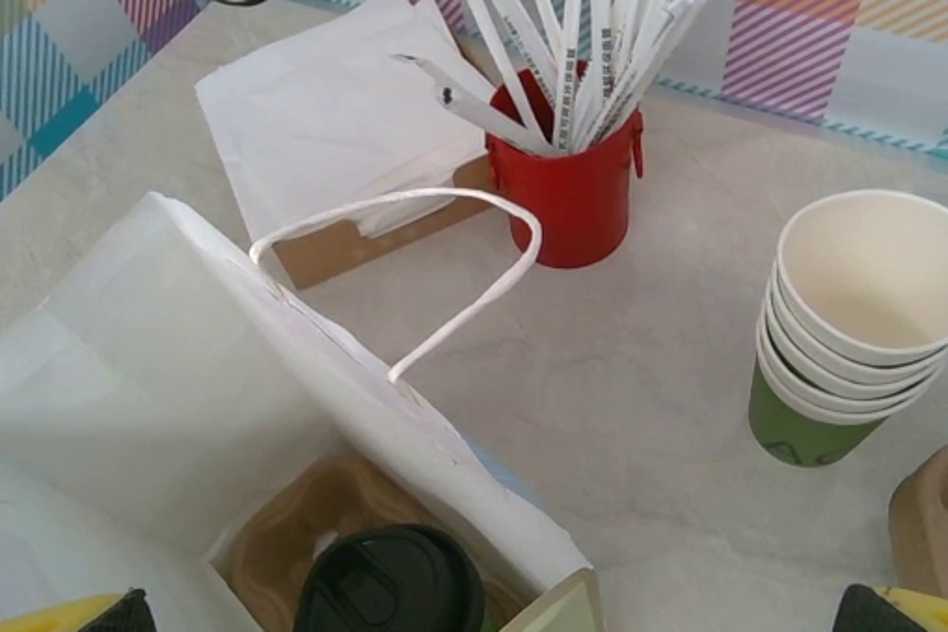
Left or right: which lateral move takes the gripper toward the black lid at (392, 603)?
a: left
b: right
-> a
Which lateral direction increases the gripper's distance from the white paper bag at (103, 448)?
a: right
b: left
-> a
To bring the white paper bag at (103, 448) over to the black lid at (392, 603), does the robot need to move it down or up in the image?
a: down
b: up
-> a
Would the gripper fingertips overshoot the black lid at (392, 603) given a forward move of 0.21m?
a: Yes
b: No
-> a
Would the gripper's fingertips be past the white paper bag at (103, 448) after a 0.34m push forward?
a: No
b: Yes
-> b
